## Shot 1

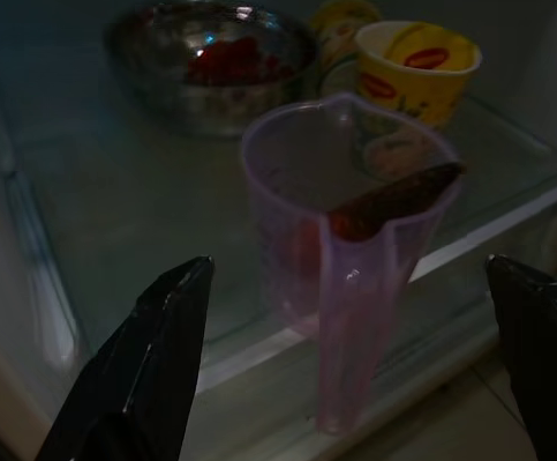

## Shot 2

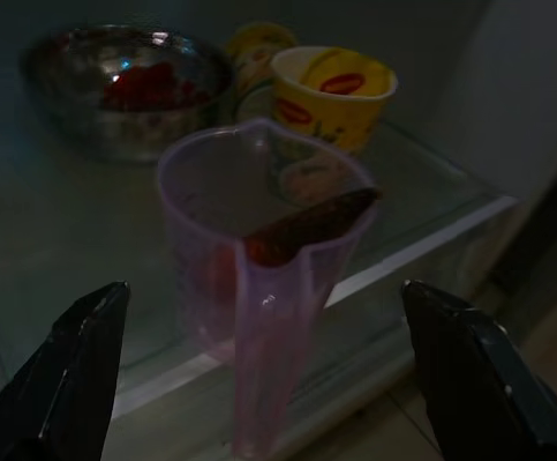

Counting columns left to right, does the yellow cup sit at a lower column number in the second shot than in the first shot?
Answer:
Yes
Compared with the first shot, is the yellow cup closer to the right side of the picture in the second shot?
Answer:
No
